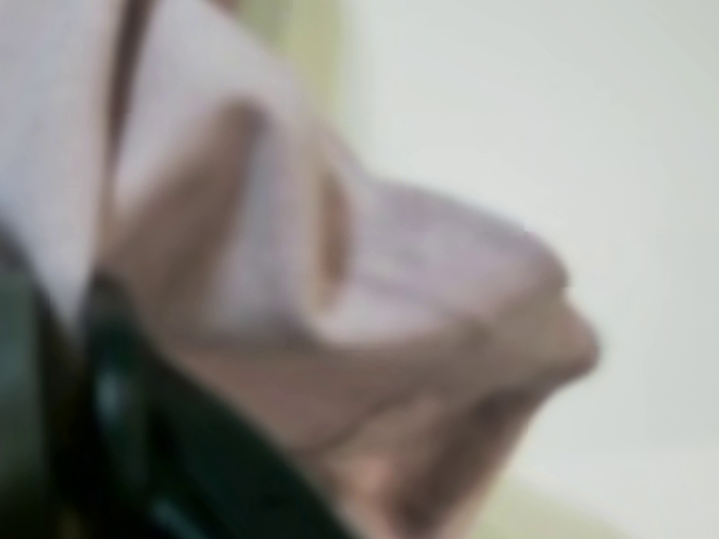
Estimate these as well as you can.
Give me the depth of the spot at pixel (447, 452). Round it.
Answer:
0.16 meters.
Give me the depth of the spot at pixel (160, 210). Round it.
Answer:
0.14 meters.
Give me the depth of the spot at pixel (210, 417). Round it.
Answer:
0.09 meters.
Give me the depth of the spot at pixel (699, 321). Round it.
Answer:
0.20 meters.
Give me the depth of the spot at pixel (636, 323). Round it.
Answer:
0.20 meters.
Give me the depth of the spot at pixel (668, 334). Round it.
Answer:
0.20 meters.
